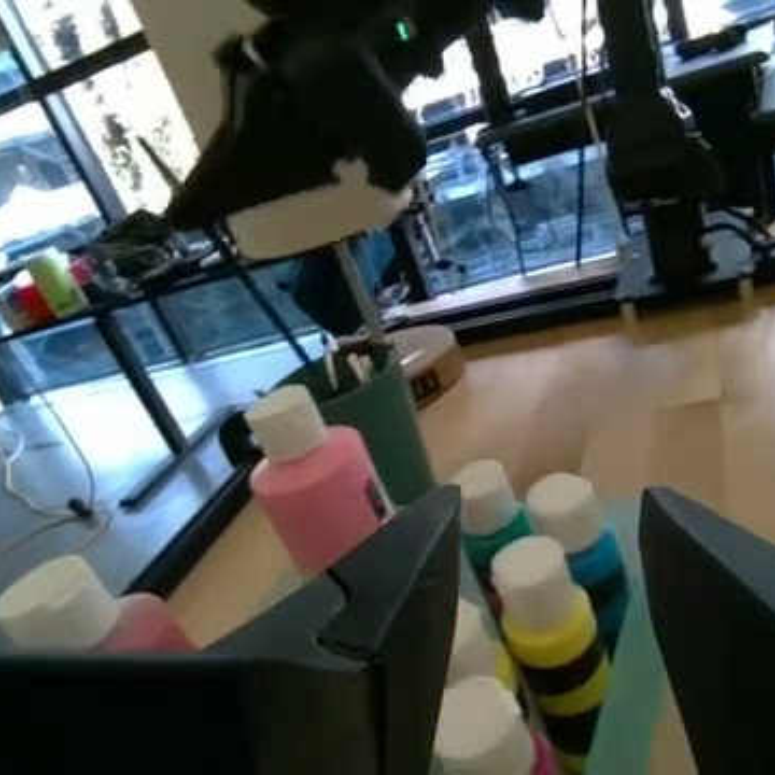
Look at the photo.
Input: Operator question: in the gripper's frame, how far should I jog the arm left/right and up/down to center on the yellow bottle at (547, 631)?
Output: 0.5 in right, 4.2 in down
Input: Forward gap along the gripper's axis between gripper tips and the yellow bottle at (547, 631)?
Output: 4.2 in
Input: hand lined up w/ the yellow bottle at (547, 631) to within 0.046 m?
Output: no
